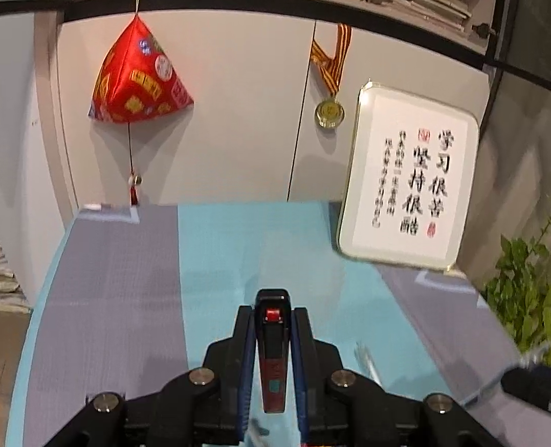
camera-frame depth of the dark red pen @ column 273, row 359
About 12.0 cm.
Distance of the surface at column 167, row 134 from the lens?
About 60.4 cm.
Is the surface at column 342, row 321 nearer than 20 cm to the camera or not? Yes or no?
No.
